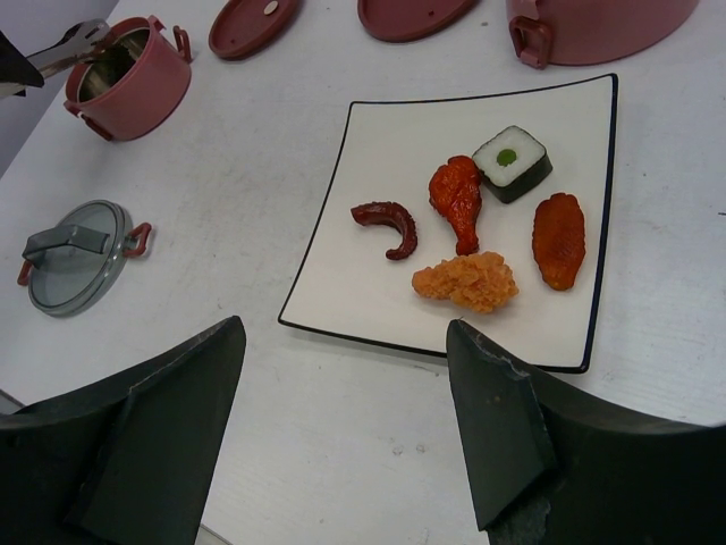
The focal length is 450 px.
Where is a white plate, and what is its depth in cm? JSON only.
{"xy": [342, 273], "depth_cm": 34.9}
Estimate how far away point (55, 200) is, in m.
0.600
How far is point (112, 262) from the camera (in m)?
0.474
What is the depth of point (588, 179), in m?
0.304
